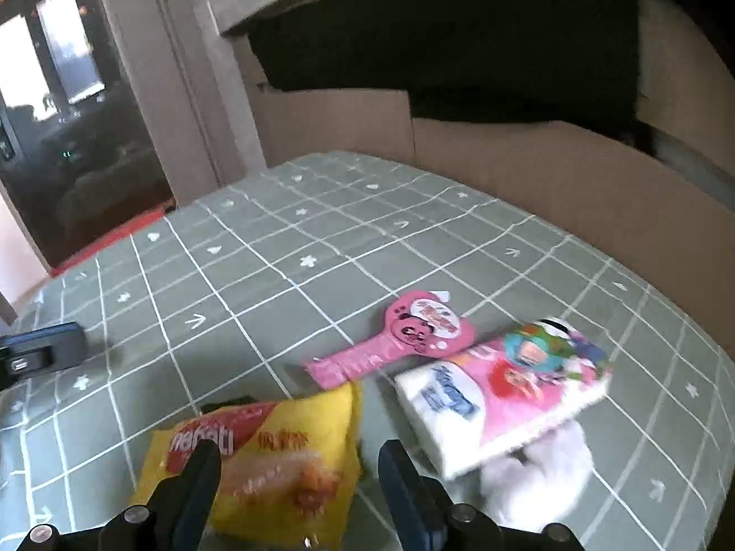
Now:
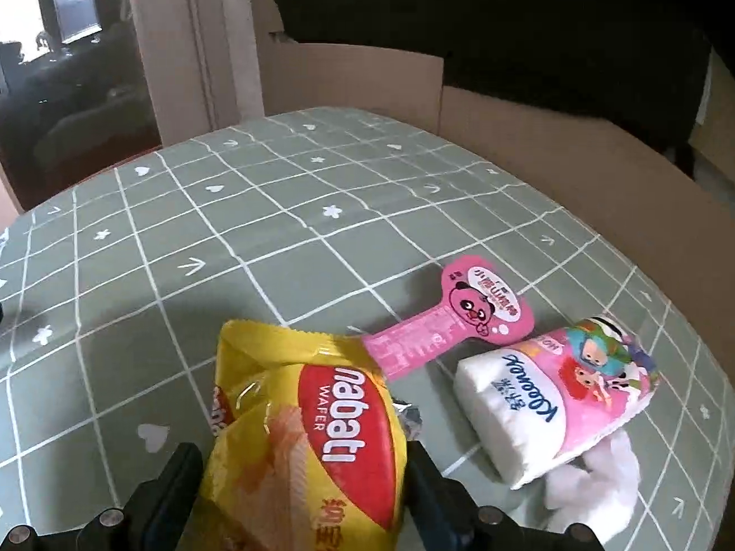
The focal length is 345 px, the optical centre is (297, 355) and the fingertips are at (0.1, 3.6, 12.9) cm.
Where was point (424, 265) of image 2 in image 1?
[384, 299]
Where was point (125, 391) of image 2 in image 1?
[147, 420]
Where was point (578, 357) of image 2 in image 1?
[512, 359]
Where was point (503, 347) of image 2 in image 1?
[438, 359]
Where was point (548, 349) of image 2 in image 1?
[480, 356]
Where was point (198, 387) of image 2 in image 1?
[201, 414]
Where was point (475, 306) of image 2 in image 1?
[415, 330]
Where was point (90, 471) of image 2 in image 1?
[121, 484]
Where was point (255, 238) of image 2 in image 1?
[245, 292]
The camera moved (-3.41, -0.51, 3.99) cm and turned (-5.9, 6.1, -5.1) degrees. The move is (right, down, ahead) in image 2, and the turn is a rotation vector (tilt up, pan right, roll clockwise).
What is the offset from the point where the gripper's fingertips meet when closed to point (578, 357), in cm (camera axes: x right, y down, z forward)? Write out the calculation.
Same point in image 1: (512, 359)
Lens distortion: too large to triangulate
Estimated depth ≈ 11.1 cm
Right of the camera ≈ 12.0 cm
Down from the camera ≈ 0.1 cm
Offset = (right, down, depth) − fingertips = (12.0, 0.1, 11.1) − (0.1, 3.6, 12.9) = (11.9, -3.5, -1.8) cm
Between the fingers? no
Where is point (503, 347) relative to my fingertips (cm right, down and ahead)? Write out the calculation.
Same point in image 1: (438, 359)
Lens distortion: too large to triangulate
Estimated depth ≈ 13.1 cm
Right of the camera ≈ 8.9 cm
Down from the camera ≈ -0.4 cm
Offset = (right, down, depth) − fingertips = (8.9, -0.4, 13.1) − (0.1, 3.6, 12.9) = (8.8, -4.0, 0.2) cm
Between the fingers? no
